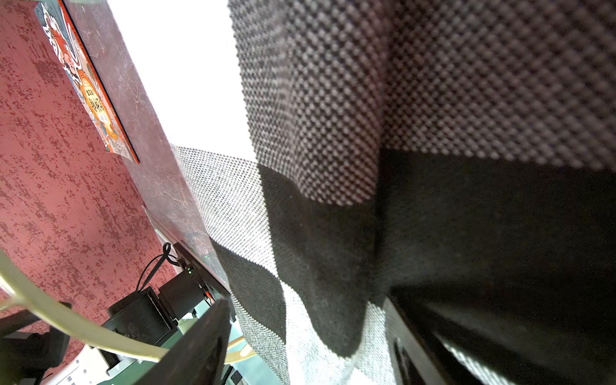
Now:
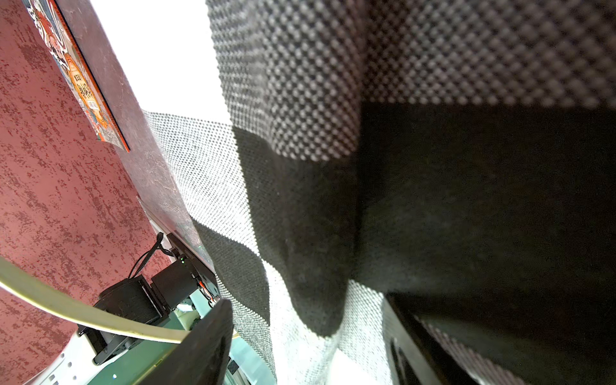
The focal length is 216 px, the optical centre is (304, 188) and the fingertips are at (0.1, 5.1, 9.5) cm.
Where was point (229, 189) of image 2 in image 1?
[251, 216]
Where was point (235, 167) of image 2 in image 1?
[258, 198]
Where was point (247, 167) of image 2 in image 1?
[270, 199]
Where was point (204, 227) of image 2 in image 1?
[223, 249]
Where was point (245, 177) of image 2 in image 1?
[267, 207]
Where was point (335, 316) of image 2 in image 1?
[355, 338]
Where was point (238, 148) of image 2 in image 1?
[262, 182]
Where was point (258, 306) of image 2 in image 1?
[274, 324]
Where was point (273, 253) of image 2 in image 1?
[292, 276]
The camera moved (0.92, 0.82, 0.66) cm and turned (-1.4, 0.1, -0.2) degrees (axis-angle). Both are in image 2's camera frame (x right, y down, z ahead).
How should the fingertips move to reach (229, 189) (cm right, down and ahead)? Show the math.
Same point in image 1: (251, 216)
Lens distortion: small
With the camera's turn undone = (251, 216) rotated by (1.4, -0.1, 0.2) degrees = (251, 210)
Parallax in x = 251 - 229 = 22 px
Pixels from centre = 251 - 304 = -53 px
Depth = (focal length * move right - pixels from centre * move ahead) / parallax = (216 * 0.92 - (-53) * 0.66) / 22 = (198.72 - (-34.98)) / 22 = 233.7 / 22 = 10.6 cm
Right of the camera = (x - centre x) * depth / focal length = (229 - 304) * 10.6 / 216 = -3.7 cm
Down from the camera = (y - centre y) * depth / focal length = (189 - 188) * 10.6 / 216 = 0.0 cm
Offset = (right, down, depth) - fingertips = (-3.7, 0.0, 10.6) - (0.1, 5.1, 9.5) = (-3.8, -5.1, 1.1) cm
Between the fingers? no
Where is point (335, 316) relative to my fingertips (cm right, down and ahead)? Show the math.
Same point in image 1: (355, 338)
Lens distortion: small
With the camera's turn undone = (355, 338) rotated by (1.4, -0.1, 0.2) degrees = (353, 330)
Parallax in x = 353 - 335 = 18 px
Pixels from centre = 353 - 304 = 49 px
Depth = (focal length * move right - pixels from centre * move ahead) / parallax = (216 * 0.92 - 49 * 0.66) / 18 = (198.72 - 32.34) / 18 = 166.38 / 18 = 9.2 cm
Right of the camera: about 1.3 cm
Down from the camera: about 5.1 cm
Offset = (right, down, depth) - fingertips = (1.3, 5.1, 9.2) - (0.1, 5.1, 9.5) = (1.2, 0.0, -0.3) cm
Between the fingers? yes
